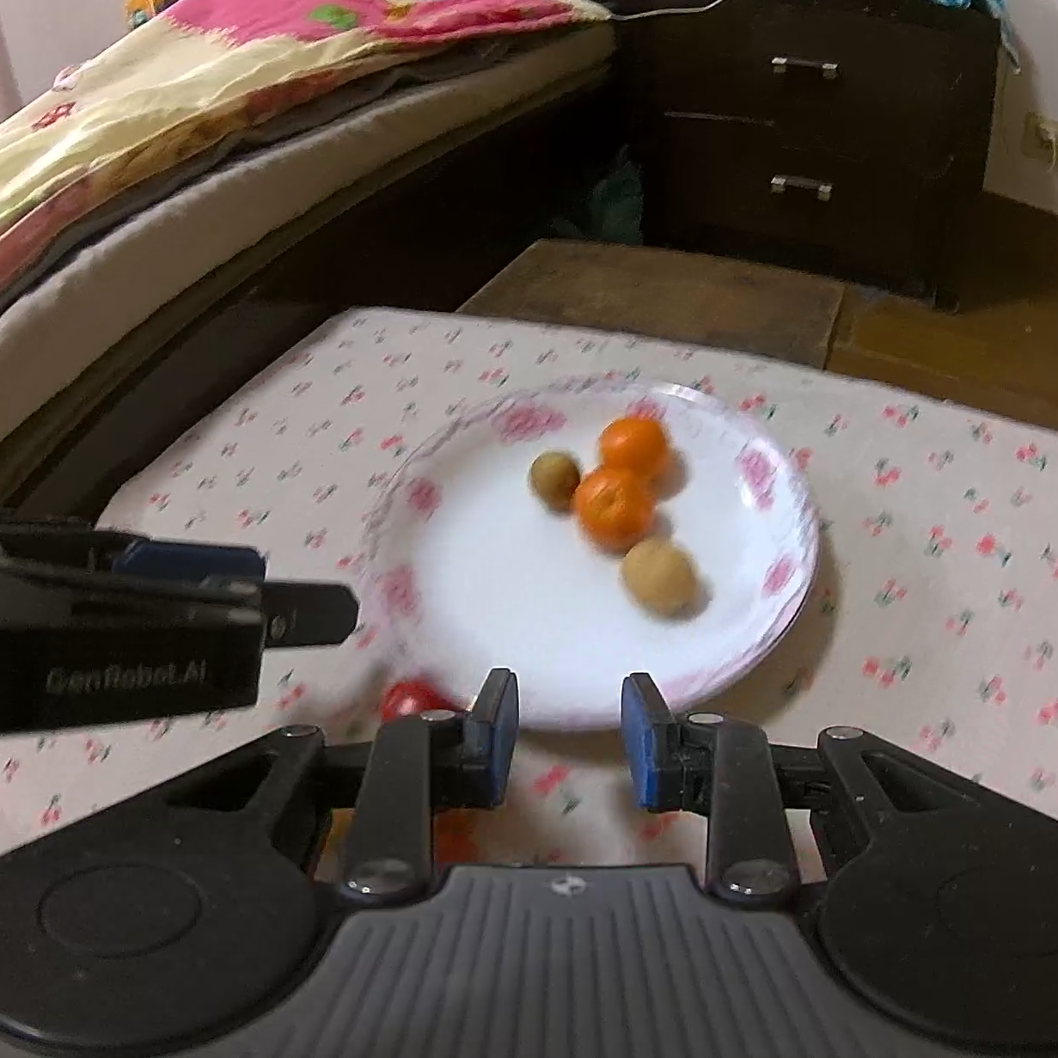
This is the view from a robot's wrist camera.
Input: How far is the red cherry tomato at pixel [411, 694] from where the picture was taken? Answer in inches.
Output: approx. 8.7 inches
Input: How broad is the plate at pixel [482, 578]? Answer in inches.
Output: approx. 7.1 inches
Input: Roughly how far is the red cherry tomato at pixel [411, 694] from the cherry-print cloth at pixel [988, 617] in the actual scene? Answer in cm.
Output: approx. 24.0 centimetres
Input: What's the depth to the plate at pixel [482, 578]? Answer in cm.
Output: approx. 27.5 centimetres
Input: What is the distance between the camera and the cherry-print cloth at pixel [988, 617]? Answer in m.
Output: approx. 0.233 metres
